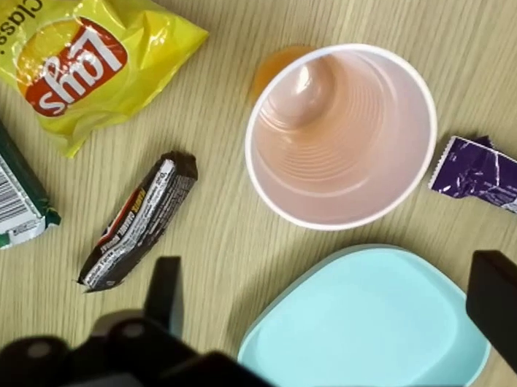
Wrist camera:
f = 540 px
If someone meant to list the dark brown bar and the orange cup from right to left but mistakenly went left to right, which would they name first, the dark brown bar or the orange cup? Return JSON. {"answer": "the dark brown bar"}
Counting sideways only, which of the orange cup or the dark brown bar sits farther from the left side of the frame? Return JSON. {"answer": "the orange cup"}
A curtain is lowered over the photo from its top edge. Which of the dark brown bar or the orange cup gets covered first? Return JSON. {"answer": "the orange cup"}
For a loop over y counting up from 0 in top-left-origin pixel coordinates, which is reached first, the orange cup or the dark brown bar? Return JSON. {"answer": "the orange cup"}
